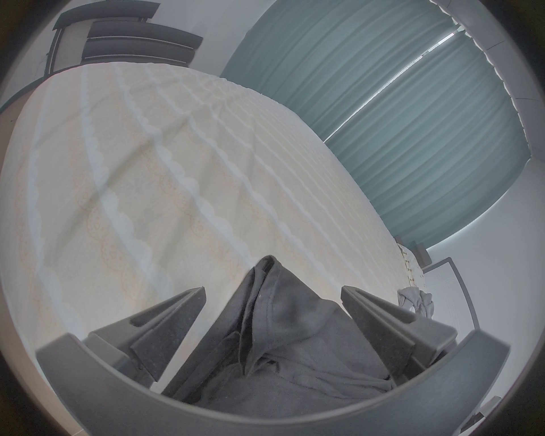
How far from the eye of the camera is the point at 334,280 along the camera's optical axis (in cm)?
22.5

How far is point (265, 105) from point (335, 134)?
95.4 centimetres

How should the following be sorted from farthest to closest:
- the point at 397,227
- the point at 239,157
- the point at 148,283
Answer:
the point at 397,227 → the point at 239,157 → the point at 148,283

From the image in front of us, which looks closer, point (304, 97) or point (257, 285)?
point (257, 285)

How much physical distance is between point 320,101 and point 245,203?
1496mm

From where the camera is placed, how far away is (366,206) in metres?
0.778

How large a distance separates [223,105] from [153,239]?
0.360 meters

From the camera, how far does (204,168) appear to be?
0.555 feet

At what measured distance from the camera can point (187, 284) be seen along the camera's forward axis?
0.102 m

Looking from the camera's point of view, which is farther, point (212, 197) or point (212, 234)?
point (212, 197)

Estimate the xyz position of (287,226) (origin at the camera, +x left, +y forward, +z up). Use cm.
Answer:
(-2.3, 21.8, -1.2)

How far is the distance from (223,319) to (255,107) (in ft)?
1.919

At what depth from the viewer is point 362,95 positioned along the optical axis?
918 mm

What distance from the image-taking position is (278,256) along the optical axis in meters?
0.178

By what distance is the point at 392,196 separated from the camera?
1.211 metres

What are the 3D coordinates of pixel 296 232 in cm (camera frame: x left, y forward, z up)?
(-3.7, 22.4, -2.2)

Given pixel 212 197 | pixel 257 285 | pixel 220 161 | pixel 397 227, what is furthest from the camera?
pixel 397 227

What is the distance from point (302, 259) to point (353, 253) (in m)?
0.199

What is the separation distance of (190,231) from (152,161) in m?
0.092

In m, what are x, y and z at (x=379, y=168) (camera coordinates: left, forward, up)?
(-1.019, 1.166, 0.471)

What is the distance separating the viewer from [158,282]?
0.288 feet

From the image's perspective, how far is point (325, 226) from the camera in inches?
11.57

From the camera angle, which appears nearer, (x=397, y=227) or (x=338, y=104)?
(x=338, y=104)
